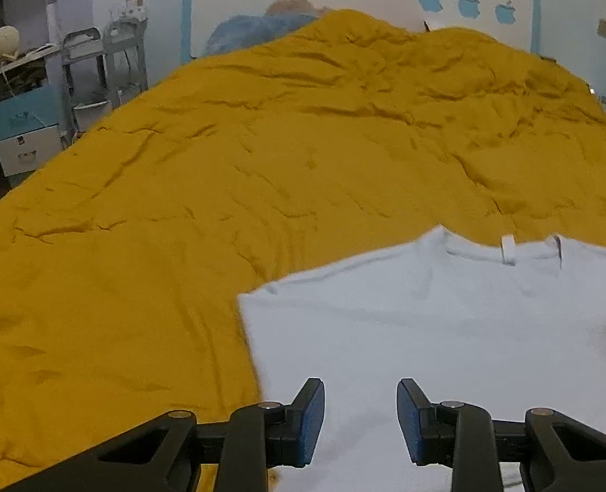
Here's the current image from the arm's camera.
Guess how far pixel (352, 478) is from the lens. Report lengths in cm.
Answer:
It's about 20.6 centimetres away.
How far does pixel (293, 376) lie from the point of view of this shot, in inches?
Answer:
Somewhere near 10.8 inches.
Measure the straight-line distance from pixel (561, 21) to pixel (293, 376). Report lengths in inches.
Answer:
My estimate is 76.1 inches.
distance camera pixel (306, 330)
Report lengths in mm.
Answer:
About 312 millimetres.
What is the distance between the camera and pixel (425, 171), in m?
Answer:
Maybe 0.585 metres.
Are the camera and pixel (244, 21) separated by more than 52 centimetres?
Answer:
Yes
